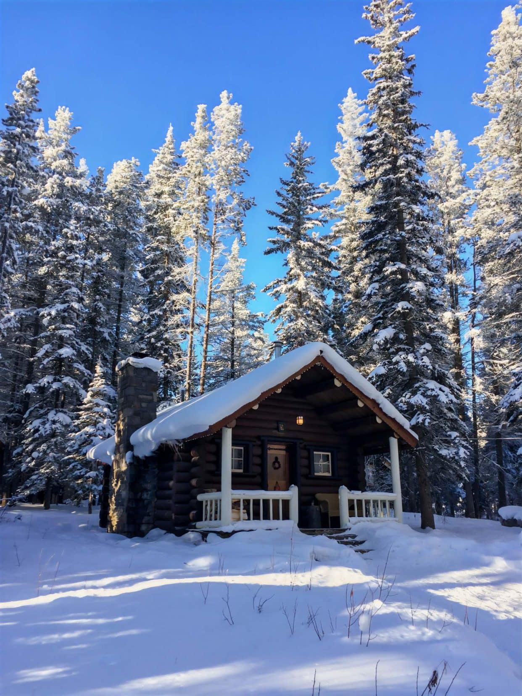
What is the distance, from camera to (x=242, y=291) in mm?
34094

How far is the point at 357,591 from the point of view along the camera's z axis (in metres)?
6.95

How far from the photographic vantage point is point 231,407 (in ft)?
36.9

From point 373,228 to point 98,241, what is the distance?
20.7 m

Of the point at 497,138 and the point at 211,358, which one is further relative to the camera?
the point at 211,358

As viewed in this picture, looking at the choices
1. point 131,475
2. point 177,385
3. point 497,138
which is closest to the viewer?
point 131,475

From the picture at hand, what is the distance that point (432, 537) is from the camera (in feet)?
37.6

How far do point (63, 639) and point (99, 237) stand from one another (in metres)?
32.0

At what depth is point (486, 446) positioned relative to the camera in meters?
33.2

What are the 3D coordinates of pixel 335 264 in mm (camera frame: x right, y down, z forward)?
(4118, -4631, 26812)

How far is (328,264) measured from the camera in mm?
26547

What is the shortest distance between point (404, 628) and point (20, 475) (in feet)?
100

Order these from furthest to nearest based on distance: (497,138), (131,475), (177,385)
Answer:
(177,385) > (497,138) > (131,475)

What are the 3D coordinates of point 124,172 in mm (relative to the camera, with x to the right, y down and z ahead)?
(-10462, -13420, 36938)

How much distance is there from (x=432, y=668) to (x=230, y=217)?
2489cm

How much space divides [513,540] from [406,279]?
9750 mm

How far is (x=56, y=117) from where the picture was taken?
33.2 metres

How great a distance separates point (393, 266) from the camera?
18.0 m

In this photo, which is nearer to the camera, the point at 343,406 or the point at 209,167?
the point at 343,406

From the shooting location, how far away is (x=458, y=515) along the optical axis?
53.8 m

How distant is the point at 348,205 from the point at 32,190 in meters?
20.2

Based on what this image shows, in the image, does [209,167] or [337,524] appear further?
[209,167]

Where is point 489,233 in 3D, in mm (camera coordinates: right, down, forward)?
(10590, -5290, 22391)
